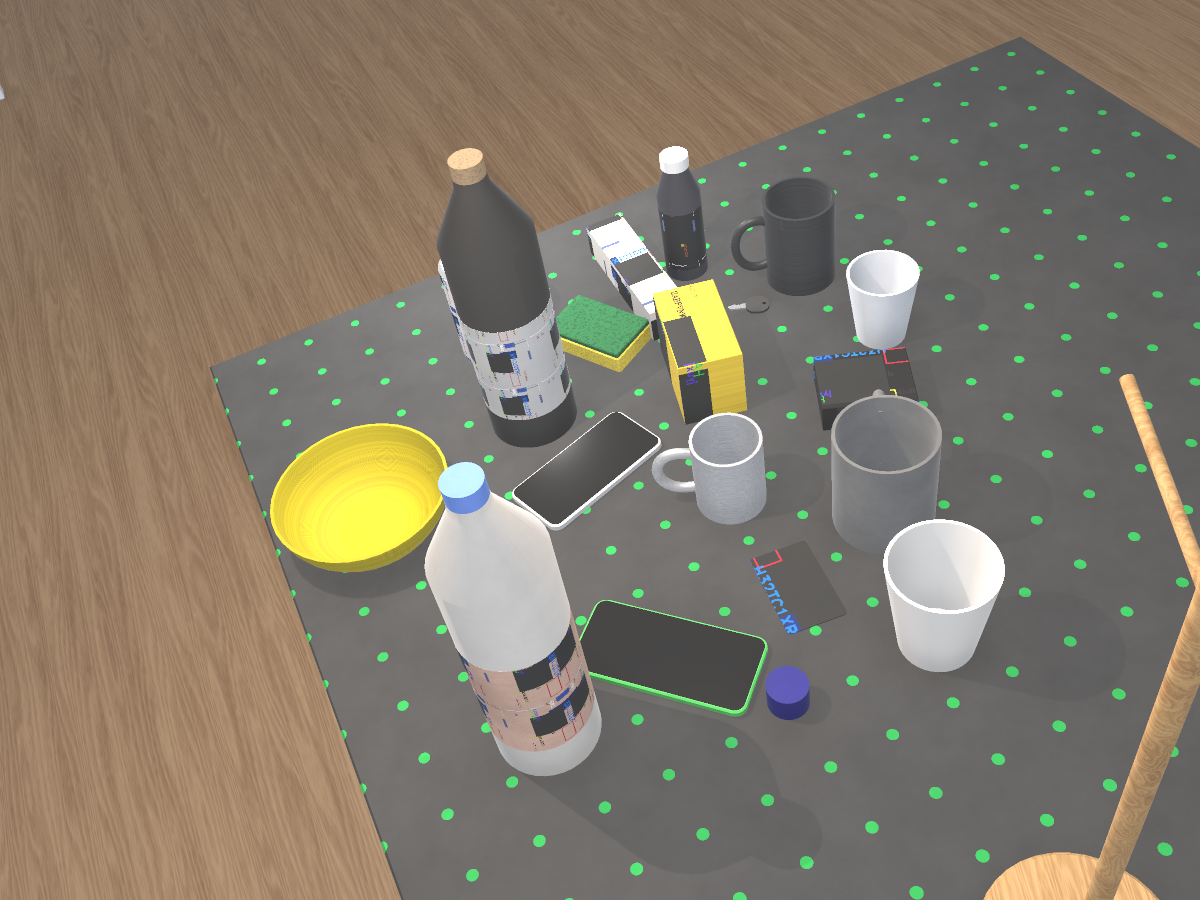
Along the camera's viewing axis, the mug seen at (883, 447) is 42.9 inches out.
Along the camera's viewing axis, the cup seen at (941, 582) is 39.2 inches out.
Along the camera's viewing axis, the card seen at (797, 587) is 41.5 inches out.
